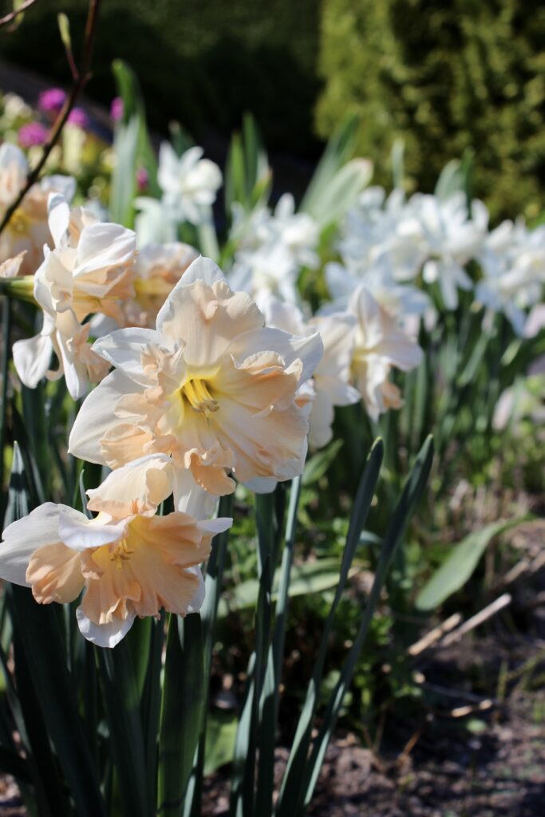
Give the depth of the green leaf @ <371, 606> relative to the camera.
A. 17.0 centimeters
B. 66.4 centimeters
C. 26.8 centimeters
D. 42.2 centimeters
B
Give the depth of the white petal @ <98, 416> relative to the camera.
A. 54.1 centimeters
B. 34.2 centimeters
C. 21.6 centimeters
A
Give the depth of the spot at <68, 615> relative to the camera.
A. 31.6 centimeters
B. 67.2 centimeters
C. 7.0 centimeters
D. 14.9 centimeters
B
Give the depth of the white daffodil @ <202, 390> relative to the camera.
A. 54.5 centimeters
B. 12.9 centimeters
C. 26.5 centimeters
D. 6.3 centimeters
A
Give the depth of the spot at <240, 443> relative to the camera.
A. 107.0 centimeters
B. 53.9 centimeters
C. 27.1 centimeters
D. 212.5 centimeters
B
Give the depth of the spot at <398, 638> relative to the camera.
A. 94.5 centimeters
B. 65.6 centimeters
A
